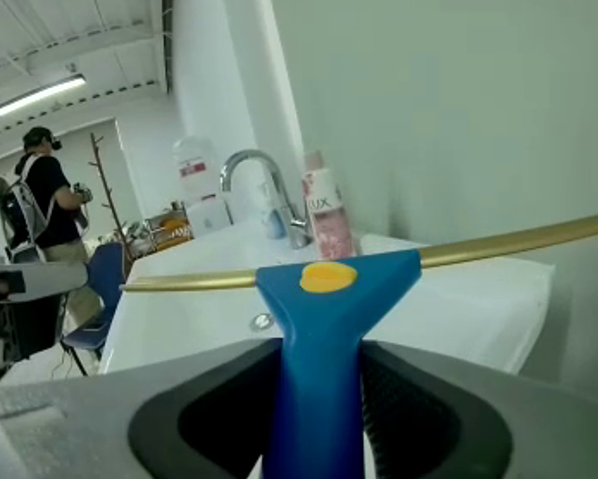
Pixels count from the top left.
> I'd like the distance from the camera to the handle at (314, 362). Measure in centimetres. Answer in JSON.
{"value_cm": 9.7}
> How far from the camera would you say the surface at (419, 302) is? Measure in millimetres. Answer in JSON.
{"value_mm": 344}
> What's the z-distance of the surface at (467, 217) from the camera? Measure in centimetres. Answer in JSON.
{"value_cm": 41.1}
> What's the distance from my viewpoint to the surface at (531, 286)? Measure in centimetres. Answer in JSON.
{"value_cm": 22.6}
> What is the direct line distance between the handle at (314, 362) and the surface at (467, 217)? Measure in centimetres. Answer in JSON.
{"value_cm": 44.1}
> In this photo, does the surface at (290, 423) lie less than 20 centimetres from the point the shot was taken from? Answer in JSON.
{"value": true}
